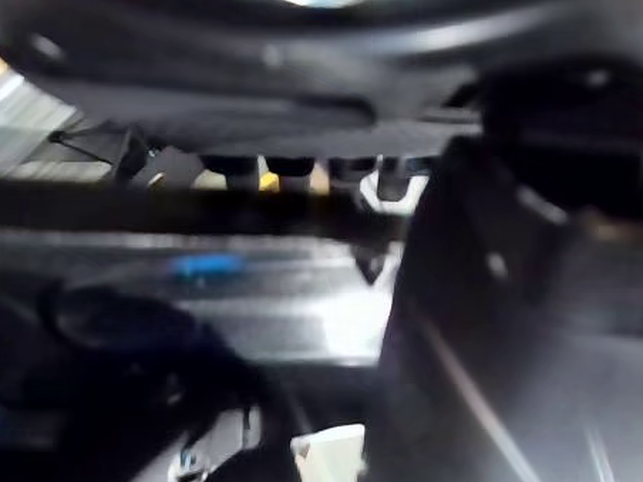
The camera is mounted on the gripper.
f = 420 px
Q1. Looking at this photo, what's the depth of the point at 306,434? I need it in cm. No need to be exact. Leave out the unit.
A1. 11

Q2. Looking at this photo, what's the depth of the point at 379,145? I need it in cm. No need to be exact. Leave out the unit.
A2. 7

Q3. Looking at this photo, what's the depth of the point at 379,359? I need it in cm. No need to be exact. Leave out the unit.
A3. 8

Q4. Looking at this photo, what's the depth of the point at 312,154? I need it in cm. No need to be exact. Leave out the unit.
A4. 8

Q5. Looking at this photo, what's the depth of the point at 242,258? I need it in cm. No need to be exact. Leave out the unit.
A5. 10

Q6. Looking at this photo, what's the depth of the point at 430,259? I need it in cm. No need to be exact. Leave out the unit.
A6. 6

